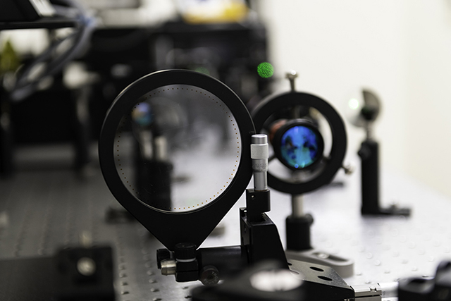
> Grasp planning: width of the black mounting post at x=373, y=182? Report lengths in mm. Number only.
20
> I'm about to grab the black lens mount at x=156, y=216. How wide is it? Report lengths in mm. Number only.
120
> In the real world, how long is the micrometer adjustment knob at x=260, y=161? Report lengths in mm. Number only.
45
